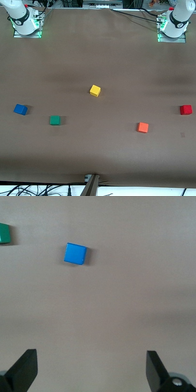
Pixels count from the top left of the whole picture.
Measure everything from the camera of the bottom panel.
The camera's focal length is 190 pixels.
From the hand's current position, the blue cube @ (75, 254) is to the left.
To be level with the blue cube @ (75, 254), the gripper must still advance 13.6 in.
